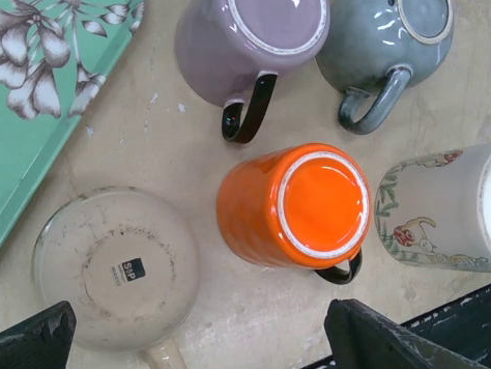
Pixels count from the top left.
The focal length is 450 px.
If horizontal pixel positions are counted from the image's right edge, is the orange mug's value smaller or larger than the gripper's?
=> smaller
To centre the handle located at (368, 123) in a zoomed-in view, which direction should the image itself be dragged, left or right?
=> left
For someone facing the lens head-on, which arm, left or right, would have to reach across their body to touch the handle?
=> right
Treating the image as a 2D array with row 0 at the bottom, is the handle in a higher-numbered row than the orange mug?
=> yes
